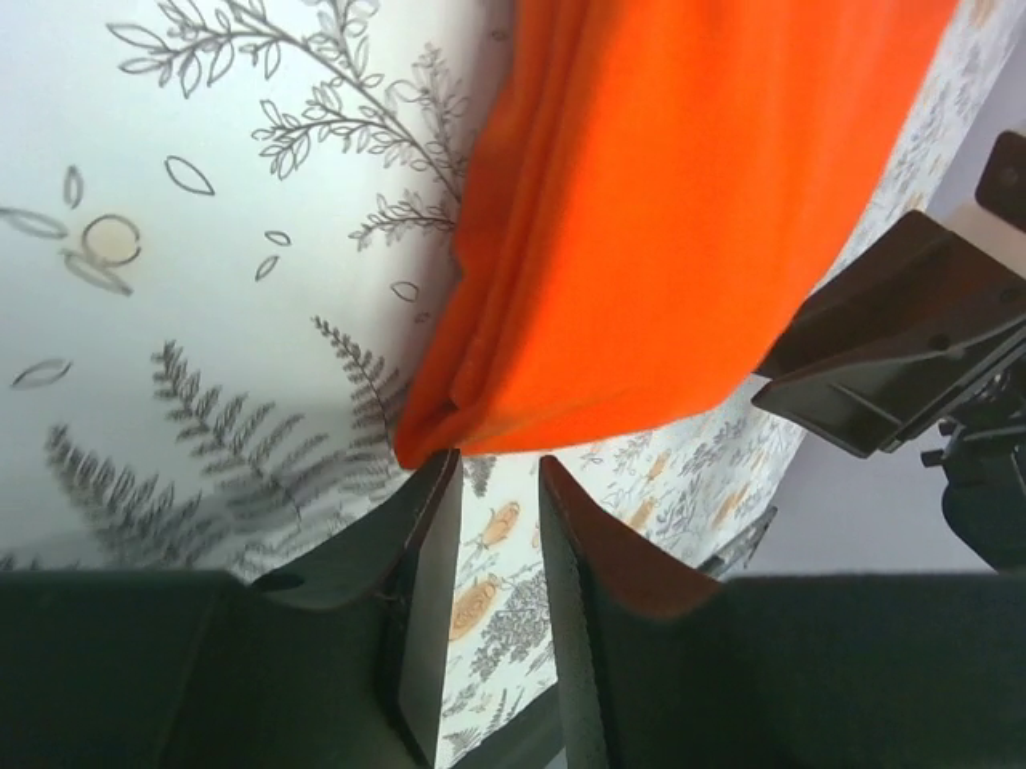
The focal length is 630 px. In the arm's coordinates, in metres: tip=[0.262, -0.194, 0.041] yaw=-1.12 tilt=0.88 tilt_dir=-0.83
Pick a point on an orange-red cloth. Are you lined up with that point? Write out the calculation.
Orange-red cloth: pixel (678, 159)
Spot straight below the gripper: (476, 455)
Gap right in the picture ~ 0.048 m
Gap up in the picture ~ 0.063 m
Picture right, in the arm's axes = (cos(yaw), sin(yaw)) = (cos(-1.12), sin(-1.12)) = (0.436, -0.900)
Picture up, in the arm's axes = (-sin(yaw), cos(yaw)) = (0.900, 0.436)
Move = gap right * picture right + gap up * picture up = 0.048 * (0.436, -0.900) + 0.063 * (0.900, 0.436) = (0.078, -0.016) m
New position = tip + move = (0.262, -0.194) + (0.078, -0.016) = (0.340, -0.210) m
Length of the move = sqrt(0.078**2 + (-0.016)**2) = 0.080 m
Lined up (within 0.02 m)? 0.080 >= 0.02, so no
